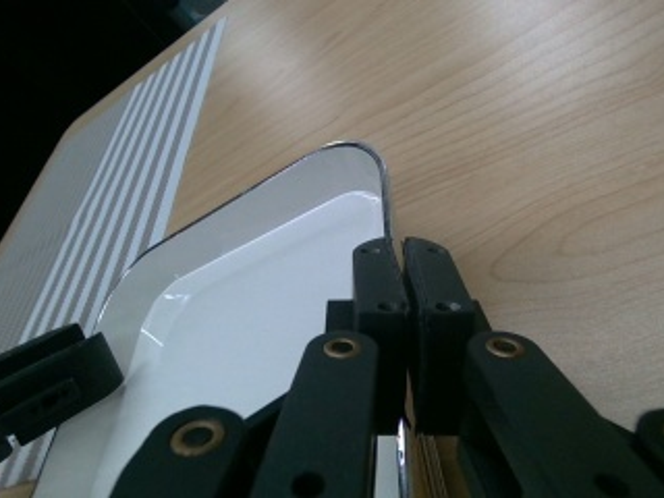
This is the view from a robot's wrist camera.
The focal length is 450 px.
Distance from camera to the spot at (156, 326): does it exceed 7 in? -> Yes.
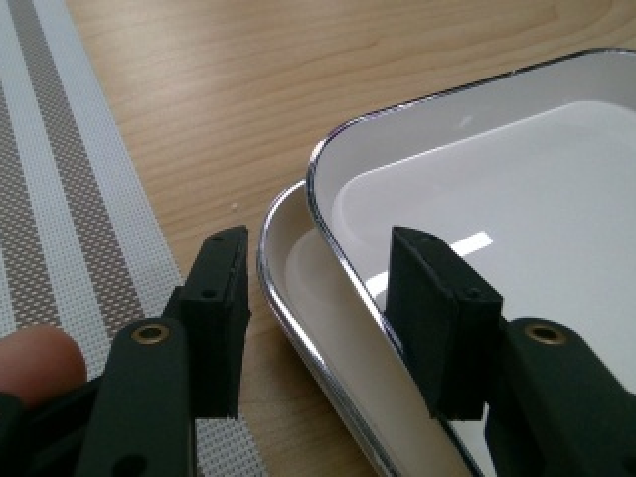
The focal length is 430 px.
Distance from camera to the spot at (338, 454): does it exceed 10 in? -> No.
